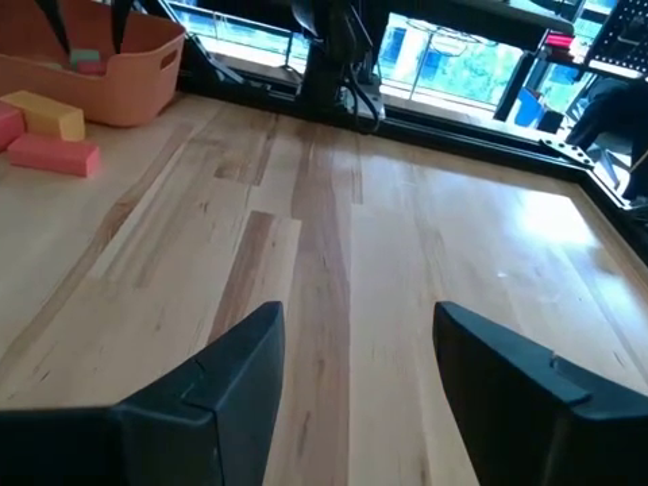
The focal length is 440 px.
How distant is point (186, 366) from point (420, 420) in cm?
21.4

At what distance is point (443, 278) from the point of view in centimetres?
36.4

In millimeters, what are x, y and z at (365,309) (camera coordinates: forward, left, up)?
(315, -29, -48)

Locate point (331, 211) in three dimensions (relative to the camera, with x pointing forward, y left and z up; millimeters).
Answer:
(406, -7, 29)

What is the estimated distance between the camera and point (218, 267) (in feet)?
1.033

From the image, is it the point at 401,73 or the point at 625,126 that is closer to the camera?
the point at 625,126

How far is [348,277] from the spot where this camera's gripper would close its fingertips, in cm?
23.0

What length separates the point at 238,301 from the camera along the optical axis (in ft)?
0.963

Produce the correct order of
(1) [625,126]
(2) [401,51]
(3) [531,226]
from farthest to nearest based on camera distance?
(2) [401,51] > (1) [625,126] > (3) [531,226]

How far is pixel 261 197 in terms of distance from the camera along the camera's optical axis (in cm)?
39.7

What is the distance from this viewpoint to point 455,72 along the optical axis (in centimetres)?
323.1

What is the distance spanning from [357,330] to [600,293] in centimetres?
25.0

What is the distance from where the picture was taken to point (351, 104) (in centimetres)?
56.3

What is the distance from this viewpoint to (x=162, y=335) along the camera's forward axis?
25.9 cm

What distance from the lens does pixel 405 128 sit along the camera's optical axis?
1.839 ft

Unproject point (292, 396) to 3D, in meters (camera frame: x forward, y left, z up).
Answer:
(0.247, 0.018, -0.086)

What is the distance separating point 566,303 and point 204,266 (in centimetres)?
30.1

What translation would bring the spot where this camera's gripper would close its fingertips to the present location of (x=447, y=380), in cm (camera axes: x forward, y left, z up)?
(-1.3, -1.7, -1.1)

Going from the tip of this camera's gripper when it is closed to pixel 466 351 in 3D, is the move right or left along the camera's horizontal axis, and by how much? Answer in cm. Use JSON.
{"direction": "right", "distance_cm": 1.7}

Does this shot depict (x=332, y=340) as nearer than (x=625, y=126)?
Yes

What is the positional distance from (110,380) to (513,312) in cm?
29.0

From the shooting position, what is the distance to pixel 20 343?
0.770 ft

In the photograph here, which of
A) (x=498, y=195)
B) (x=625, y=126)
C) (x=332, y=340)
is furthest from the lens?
(x=625, y=126)

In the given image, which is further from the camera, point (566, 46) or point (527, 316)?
point (566, 46)

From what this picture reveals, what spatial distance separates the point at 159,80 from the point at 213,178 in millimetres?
128

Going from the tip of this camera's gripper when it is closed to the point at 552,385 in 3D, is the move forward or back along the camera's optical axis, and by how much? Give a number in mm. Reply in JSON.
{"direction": "back", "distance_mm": 45}

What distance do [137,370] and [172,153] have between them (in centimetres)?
24.5
